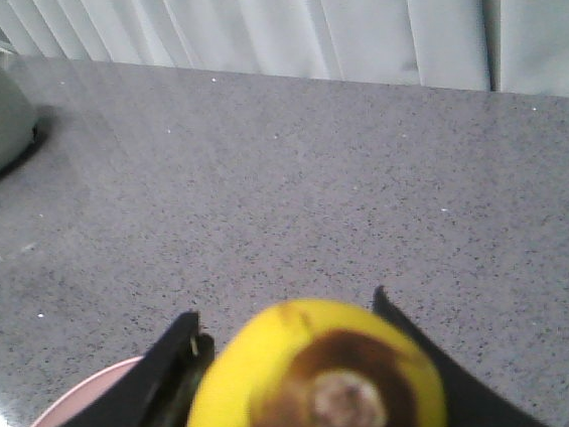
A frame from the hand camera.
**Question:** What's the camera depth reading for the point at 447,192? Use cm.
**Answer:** 47.6

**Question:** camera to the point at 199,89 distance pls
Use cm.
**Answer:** 81.3

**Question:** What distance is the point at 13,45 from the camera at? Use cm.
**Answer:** 125.1

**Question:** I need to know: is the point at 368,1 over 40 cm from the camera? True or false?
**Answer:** true

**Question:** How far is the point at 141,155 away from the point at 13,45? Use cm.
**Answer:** 80.4

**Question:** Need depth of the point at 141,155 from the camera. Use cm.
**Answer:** 70.3

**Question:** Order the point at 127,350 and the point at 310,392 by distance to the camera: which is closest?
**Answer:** point at 310,392

